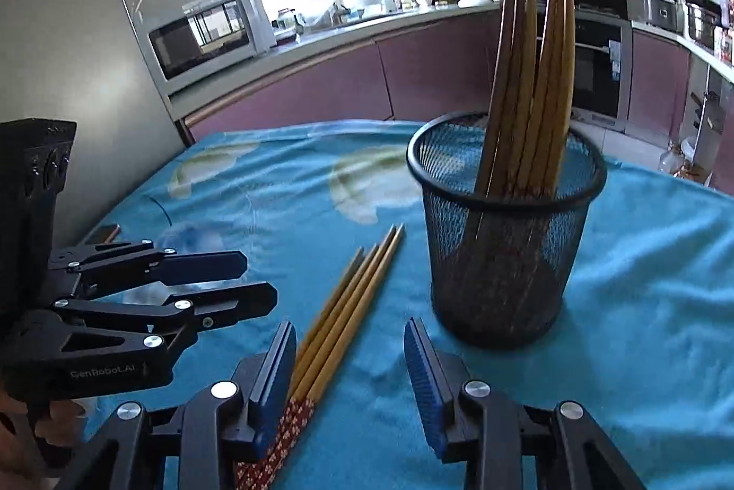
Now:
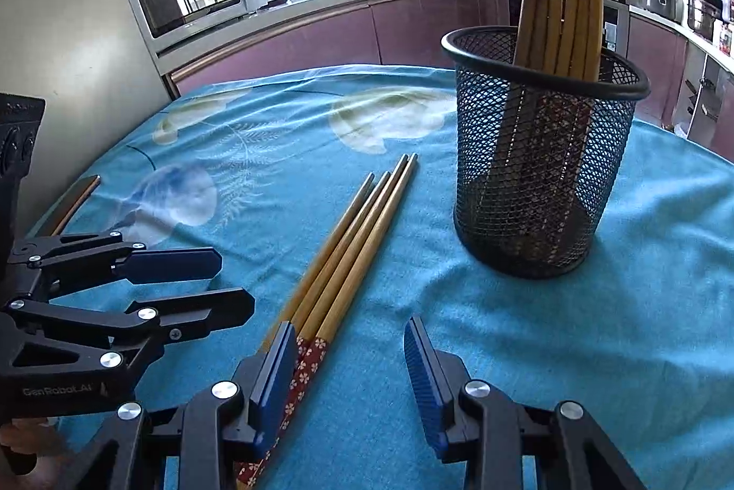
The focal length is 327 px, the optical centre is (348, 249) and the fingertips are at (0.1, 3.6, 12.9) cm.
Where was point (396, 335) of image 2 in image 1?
[373, 397]
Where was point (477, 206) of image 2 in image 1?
[447, 287]
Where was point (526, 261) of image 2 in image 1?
[491, 335]
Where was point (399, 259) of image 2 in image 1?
[379, 330]
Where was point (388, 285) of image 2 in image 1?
[368, 353]
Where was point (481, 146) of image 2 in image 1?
[448, 247]
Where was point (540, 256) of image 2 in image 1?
[502, 331]
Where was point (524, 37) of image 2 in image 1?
[494, 119]
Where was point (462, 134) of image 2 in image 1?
[431, 237]
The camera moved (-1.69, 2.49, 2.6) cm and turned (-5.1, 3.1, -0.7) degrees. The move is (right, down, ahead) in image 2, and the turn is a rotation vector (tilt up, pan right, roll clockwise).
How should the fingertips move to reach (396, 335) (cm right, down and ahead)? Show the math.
Match in image 1: (373, 397)
Lens distortion: small
Without the rotation = (373, 397) rotated by (5.1, -3.1, 0.7) degrees = (353, 363)
Shift in x = 353 - 396 = -43 px
Pixels from centre = 353 - 348 = 5 px
Depth = (focal length * move right - pixels from centre * move ahead) / shift = (327 * (-1.69) - 5 * 2.6) / (-43) = (-552.63 - 13) / (-43) = -565.63 / (-43) = 13.2 cm
Right of the camera = (x - centre x) * depth / focal length = (396 - 348) * 13.2 / 327 = 1.9 cm
Down from the camera = (y - centre y) * depth / focal length = (335 - 249) * 13.2 / 327 = 3.5 cm
From the fingertips = (right, down, depth) - fingertips = (1.9, 3.5, 13.2) - (0.1, 3.6, 12.9) = (1.8, -0.1, 0.3) cm
Between the fingers? yes
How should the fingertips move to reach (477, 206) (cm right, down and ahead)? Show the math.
Match in image 1: (447, 287)
Lens distortion: too large to triangulate
Estimated depth ≈ 13.7 cm
Right of the camera ≈ 5.7 cm
Down from the camera ≈ -1.9 cm
From the fingertips = (right, down, depth) - fingertips = (5.7, -1.9, 13.7) - (0.1, 3.6, 12.9) = (5.6, -5.5, 0.8) cm
Between the fingers? no
